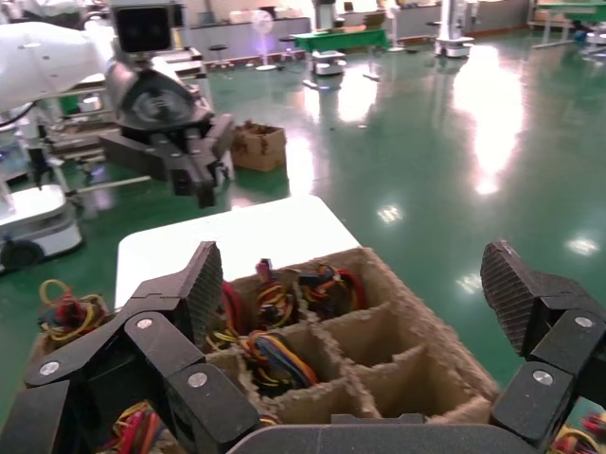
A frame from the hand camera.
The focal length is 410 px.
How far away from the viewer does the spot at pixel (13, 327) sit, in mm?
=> approximately 2041 mm
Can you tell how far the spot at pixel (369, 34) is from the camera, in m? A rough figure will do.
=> approximately 5.38 m
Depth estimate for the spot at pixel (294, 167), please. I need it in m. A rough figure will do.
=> approximately 3.40 m
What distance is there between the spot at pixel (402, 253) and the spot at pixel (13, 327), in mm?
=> approximately 2002 mm
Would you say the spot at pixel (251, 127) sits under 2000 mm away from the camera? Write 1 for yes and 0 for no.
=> 0
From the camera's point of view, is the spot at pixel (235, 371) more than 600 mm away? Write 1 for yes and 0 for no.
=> 0
